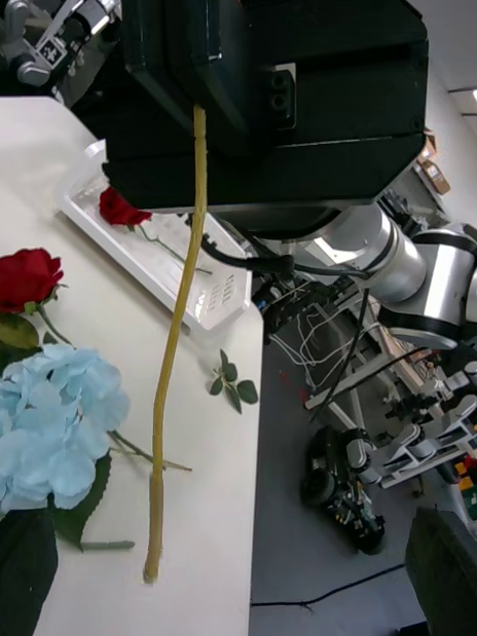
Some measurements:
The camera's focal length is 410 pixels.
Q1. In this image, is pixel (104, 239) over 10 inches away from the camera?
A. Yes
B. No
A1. A

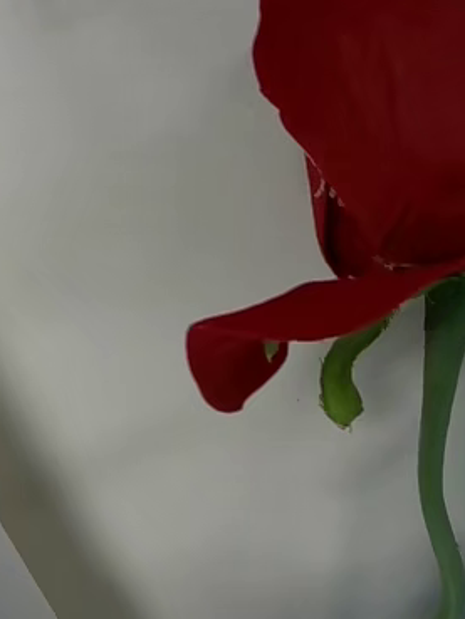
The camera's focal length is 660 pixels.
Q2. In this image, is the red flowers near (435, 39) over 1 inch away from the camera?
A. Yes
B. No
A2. A

